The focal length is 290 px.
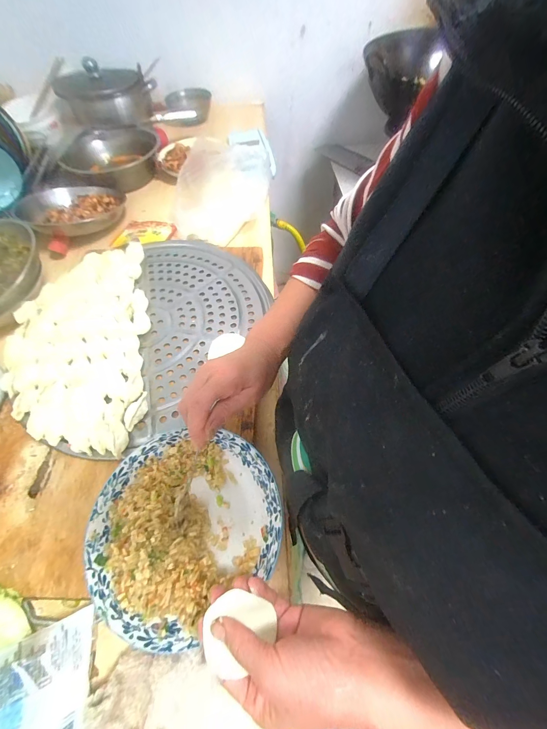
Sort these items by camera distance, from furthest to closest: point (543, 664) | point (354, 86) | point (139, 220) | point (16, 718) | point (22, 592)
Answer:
1. point (354, 86)
2. point (139, 220)
3. point (22, 592)
4. point (16, 718)
5. point (543, 664)

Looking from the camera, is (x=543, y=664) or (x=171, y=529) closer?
(x=543, y=664)

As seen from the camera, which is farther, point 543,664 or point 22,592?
point 22,592

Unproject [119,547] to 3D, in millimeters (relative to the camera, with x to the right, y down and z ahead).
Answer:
(-159, 188, 297)

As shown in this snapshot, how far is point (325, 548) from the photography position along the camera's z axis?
25.8cm

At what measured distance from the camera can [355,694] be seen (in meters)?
0.18

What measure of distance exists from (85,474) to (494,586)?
423 mm

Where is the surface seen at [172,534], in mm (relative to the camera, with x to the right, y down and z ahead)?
(-109, 185, 313)

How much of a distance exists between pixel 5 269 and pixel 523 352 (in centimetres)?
74.4

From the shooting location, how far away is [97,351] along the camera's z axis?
0.45 metres

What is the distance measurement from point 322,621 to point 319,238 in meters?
0.38

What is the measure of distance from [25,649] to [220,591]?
0.621ft

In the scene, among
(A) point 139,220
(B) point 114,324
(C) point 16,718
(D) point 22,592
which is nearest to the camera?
(C) point 16,718

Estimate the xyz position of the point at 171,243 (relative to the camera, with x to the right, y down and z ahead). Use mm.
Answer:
(-211, -250, 597)

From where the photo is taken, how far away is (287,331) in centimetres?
32.3

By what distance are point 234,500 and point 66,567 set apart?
19.5 centimetres

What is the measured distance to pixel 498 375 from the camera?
11.2 cm

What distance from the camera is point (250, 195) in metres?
0.59

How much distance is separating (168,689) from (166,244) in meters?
0.66

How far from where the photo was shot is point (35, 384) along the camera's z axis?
1.375 ft

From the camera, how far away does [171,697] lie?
0.845ft

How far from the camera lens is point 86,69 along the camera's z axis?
93.3 centimetres

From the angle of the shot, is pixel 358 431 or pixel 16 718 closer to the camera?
pixel 358 431
